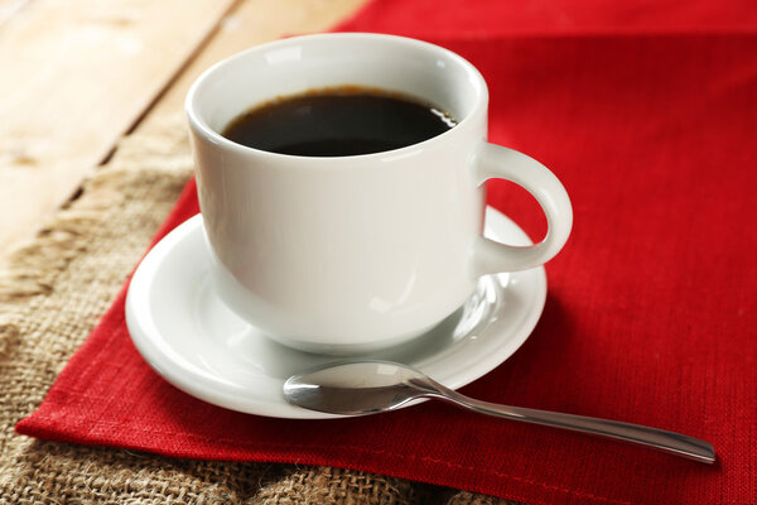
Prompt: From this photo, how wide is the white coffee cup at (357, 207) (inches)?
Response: Probably around 3.5 in.

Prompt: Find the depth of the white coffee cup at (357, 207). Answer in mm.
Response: Depth: 332 mm.

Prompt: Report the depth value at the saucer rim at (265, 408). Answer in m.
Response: 0.338 m, roughly.

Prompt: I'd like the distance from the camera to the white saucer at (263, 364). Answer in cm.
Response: Depth: 36.8 cm.

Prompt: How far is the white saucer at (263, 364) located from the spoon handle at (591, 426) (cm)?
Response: That's roughly 9.8 cm.

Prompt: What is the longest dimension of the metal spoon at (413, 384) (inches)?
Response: Best guess, 4.7 in.

